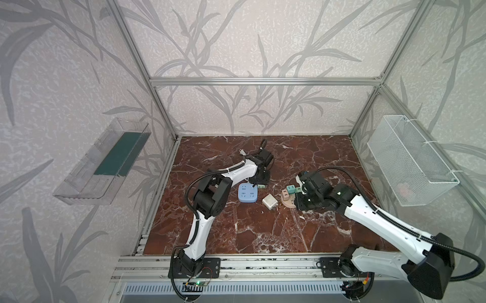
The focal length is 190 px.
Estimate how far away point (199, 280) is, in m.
0.73
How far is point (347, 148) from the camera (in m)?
1.18
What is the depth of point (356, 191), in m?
0.54
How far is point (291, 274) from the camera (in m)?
0.74
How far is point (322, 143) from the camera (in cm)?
120.6
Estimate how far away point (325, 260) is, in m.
0.77
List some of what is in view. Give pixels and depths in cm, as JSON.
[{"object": "white plug adapter", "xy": [269, 200], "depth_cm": 91.5}, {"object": "aluminium frame", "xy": [215, 268], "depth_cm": 74.7}]
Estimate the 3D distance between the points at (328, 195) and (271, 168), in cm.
36.1
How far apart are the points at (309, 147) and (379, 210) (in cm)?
72.7
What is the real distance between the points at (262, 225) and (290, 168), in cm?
37.0
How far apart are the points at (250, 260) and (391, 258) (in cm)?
50.5
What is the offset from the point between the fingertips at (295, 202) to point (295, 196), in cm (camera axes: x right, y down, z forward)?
-1.6, -5.0, -9.1
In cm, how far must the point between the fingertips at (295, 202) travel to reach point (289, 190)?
12.4
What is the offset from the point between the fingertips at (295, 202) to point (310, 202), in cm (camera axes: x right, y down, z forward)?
2.6, -4.0, -13.6
